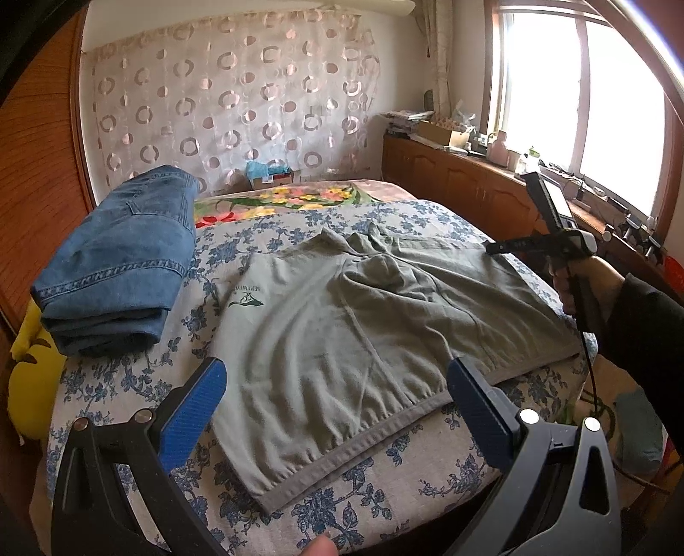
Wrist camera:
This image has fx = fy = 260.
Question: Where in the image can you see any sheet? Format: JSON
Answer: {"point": [240, 244]}

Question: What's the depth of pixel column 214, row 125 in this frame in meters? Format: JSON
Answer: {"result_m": 1.432}

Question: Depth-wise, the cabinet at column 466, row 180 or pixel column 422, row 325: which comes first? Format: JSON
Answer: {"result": "pixel column 422, row 325"}

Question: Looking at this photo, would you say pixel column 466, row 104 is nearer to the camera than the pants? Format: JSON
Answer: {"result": false}

